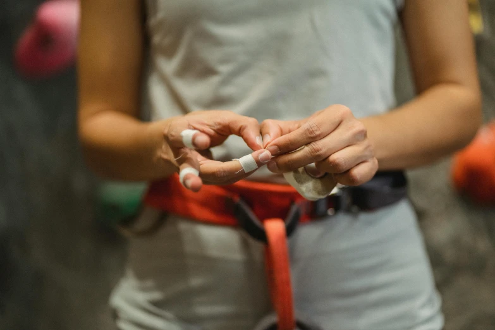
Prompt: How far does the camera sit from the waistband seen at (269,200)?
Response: about 27 in

